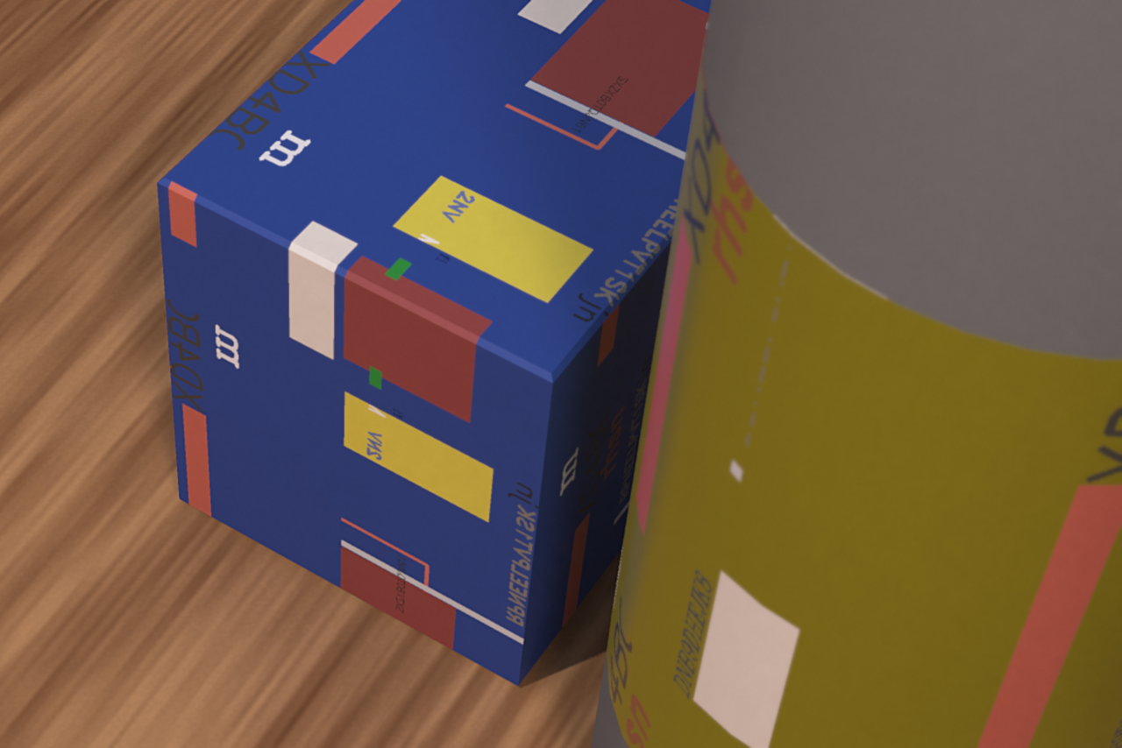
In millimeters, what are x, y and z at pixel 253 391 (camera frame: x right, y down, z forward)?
(-47, 3, 362)

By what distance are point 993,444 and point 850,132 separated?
0.038 meters

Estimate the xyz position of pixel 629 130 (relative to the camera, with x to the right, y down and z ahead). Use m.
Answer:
(0.010, -0.036, 0.354)

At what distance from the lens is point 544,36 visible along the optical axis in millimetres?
367

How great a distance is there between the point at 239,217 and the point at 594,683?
0.320ft

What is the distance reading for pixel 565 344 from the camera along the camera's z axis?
0.325m

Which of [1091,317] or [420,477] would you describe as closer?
[1091,317]

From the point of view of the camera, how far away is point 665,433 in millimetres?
282

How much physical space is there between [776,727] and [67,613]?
139mm

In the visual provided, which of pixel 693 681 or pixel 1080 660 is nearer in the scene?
pixel 1080 660

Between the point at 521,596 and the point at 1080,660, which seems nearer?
the point at 1080,660

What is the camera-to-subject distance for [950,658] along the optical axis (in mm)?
267

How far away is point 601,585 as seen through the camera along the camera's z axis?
392 millimetres

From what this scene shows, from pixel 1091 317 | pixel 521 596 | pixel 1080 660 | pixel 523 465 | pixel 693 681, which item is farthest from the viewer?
pixel 521 596

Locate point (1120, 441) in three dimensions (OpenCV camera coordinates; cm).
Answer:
(5.6, 0.7, 23.8)

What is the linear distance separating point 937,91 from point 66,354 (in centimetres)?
23.8

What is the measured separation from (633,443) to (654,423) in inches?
3.37

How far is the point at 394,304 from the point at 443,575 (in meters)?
0.056

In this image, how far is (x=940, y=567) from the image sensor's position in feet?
0.838

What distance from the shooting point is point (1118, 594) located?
0.260 metres

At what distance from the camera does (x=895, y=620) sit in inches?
10.41

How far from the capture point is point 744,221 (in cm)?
24.3

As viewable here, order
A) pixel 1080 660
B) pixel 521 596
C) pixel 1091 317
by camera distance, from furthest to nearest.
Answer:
pixel 521 596, pixel 1080 660, pixel 1091 317
